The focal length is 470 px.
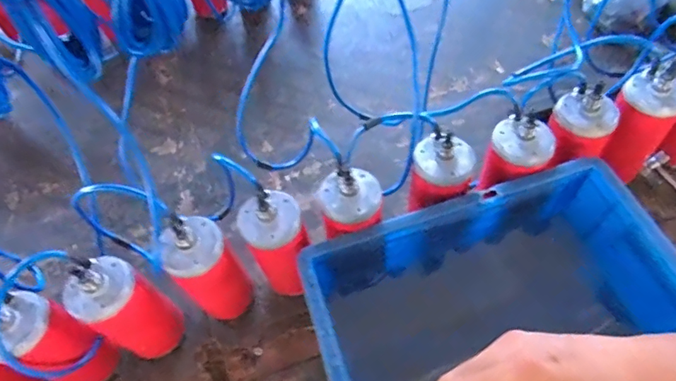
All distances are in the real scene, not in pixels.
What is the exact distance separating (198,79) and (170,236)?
46.5 centimetres

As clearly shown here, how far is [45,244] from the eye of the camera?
0.760 meters

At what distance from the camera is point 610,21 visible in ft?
2.985

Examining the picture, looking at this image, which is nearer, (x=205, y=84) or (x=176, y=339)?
(x=176, y=339)

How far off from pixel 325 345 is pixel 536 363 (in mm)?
270

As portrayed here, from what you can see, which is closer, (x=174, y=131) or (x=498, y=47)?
(x=174, y=131)

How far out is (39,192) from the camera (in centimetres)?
80.5

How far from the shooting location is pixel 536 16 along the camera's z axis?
3.203ft

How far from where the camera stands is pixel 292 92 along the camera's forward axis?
877 millimetres

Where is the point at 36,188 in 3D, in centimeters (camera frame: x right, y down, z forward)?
(-51.9, -0.4, 80.7)

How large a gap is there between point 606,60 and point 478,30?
0.248 meters

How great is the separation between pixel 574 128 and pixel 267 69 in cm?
54.6

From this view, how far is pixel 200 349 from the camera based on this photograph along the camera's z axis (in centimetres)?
64.0

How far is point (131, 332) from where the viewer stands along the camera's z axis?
1.905 feet

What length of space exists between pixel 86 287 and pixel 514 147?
522 mm

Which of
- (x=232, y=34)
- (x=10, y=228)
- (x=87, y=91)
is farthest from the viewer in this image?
(x=232, y=34)

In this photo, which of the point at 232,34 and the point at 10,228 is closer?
the point at 10,228

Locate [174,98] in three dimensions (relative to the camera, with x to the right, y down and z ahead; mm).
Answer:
(-305, -173, 877)

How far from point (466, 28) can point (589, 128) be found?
0.430 metres

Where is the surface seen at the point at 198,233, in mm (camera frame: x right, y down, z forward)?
(-161, 50, 541)

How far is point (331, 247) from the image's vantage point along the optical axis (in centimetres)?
55.9

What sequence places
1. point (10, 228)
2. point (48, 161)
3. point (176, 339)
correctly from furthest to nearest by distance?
point (48, 161), point (10, 228), point (176, 339)

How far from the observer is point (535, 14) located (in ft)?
3.223
